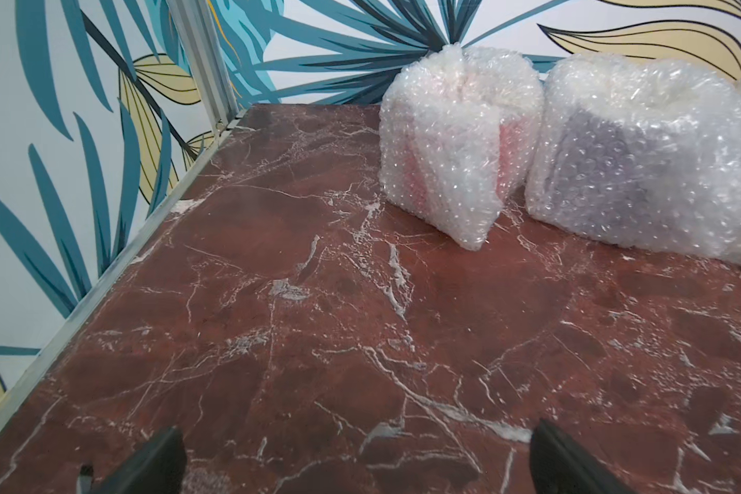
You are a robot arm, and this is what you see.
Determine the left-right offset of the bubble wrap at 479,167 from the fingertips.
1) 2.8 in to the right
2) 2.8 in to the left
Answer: 1) 2.8 in to the right
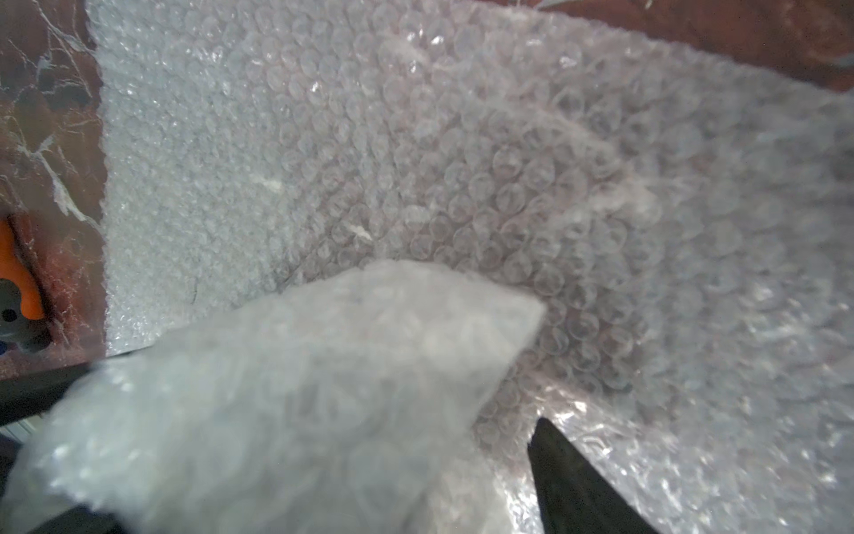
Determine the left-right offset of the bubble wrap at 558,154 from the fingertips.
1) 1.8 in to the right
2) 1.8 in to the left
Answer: 1) 1.8 in to the right
